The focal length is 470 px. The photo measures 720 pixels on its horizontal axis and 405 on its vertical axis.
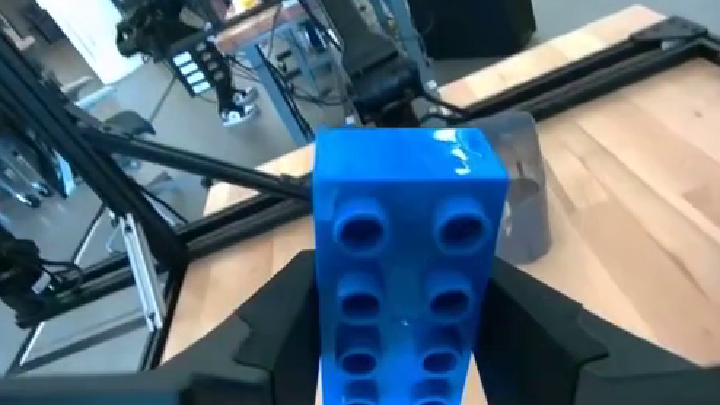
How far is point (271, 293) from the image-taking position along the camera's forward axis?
79mm

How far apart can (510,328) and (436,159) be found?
1.19 inches

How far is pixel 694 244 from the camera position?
1.241 feet

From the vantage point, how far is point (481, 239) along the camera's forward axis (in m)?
0.08

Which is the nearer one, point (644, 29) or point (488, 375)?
point (488, 375)

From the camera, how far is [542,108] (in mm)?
568

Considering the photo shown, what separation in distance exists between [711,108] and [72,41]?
5255mm

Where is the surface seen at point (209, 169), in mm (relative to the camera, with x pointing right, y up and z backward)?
(-185, 40, -570)

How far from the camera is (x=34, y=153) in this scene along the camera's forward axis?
207.1 cm

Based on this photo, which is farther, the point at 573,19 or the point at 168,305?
the point at 573,19

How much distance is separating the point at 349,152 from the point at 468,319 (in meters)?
0.04

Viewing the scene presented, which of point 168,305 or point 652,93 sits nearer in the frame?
point 652,93

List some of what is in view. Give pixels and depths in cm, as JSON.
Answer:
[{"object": "blue brick", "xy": [407, 271], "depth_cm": 8.3}]

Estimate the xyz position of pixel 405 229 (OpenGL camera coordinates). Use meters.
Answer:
(0.008, -0.004, -0.078)

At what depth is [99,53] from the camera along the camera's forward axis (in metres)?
4.56

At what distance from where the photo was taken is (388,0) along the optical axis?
190.4cm

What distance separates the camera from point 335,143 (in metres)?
0.08

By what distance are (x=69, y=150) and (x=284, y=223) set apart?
269 millimetres
